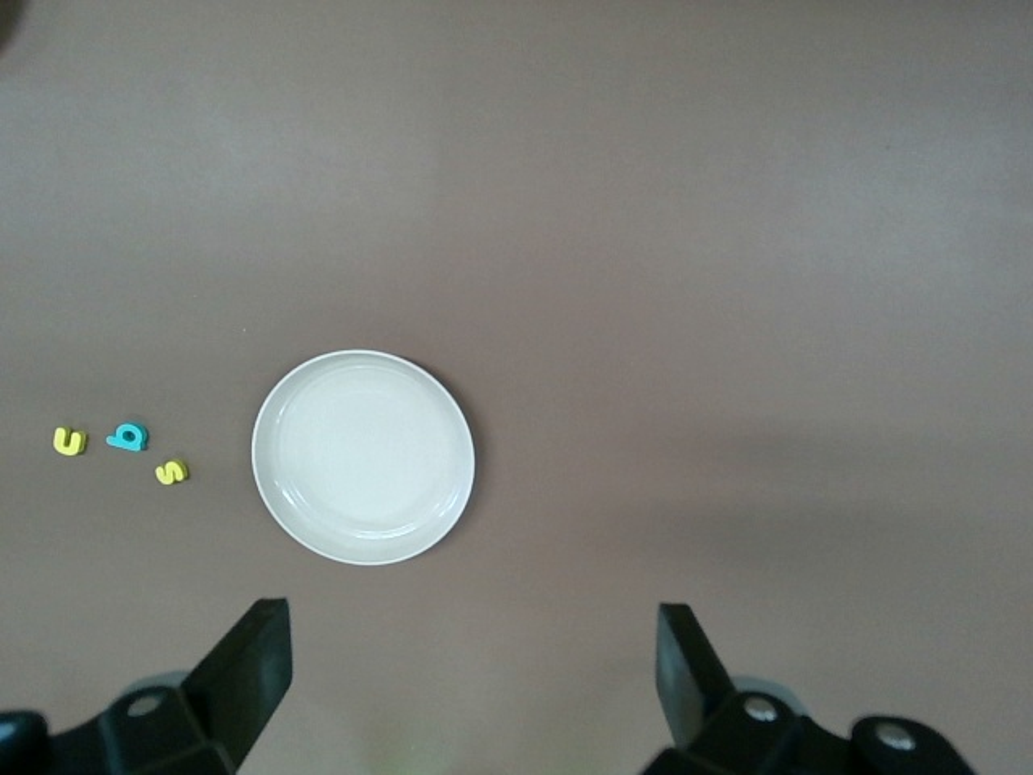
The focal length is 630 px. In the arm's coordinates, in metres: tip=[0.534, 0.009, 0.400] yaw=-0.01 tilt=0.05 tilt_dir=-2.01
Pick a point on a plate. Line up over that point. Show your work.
Plate: at (360, 443)
Spot straight below the gripper: (514, 382)
Gap right in the image ≈ -0.142 m
Gap up in the image ≈ -0.055 m
Image right, in the arm's axes = (cos(yaw), sin(yaw)) = (cos(-0.01), sin(-0.01)) = (1.000, -0.010)
Image up, in the arm's axes = (-sin(yaw), cos(yaw)) = (0.010, 1.000)
Move = gap right × image right + gap up × image up = -0.142 × (1.000, -0.010) + (-0.055) × (0.010, 1.000) = (-0.143, -0.054) m
New position = tip + move = (0.534, 0.009) + (-0.143, -0.054) = (0.391, -0.045) m
Distance to move = √((-0.143)² + (-0.054)²) = 0.153 m
Lined up before moving (within 0.02 m)? 0.153 ≥ 0.02, so no
